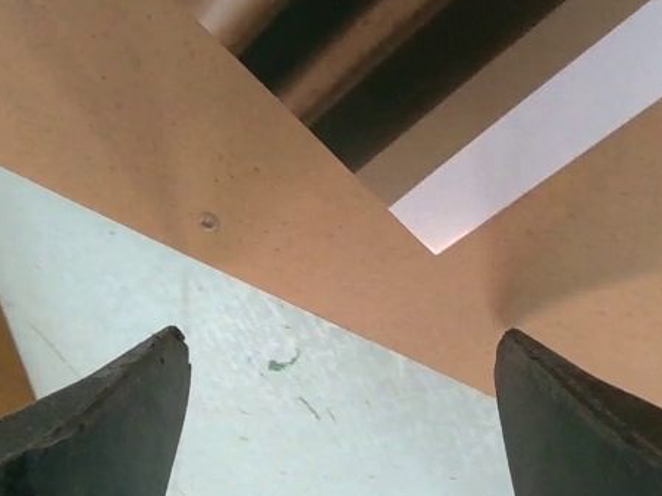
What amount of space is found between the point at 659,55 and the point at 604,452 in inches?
2.98

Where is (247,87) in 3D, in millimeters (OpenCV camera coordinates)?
(-18, -34, 136)

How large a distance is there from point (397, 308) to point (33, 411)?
8.9cm

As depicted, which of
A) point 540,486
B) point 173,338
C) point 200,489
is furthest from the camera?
point 200,489

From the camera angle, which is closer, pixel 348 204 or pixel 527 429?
pixel 527 429

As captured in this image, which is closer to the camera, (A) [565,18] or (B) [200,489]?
(A) [565,18]

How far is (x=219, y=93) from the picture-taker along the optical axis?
0.453 ft

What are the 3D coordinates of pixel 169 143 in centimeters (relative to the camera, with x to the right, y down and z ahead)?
(-3.7, -2.4, 14.7)

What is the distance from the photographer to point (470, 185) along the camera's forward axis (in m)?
0.138

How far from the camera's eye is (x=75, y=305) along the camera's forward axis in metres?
0.185

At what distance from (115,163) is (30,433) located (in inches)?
3.20

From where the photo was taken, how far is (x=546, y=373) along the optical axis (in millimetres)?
112

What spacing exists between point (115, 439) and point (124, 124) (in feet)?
0.248

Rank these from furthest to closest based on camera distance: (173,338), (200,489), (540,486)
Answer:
(200,489), (173,338), (540,486)

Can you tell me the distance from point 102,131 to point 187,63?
0.028m

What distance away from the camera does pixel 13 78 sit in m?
0.146

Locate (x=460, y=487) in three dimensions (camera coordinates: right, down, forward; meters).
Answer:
(0.041, 0.075, 0.195)

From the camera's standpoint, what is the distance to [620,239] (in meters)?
0.138

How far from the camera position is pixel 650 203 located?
5.21 inches

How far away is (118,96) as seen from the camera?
143 mm

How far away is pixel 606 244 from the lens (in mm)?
139

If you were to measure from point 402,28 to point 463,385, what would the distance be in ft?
0.315
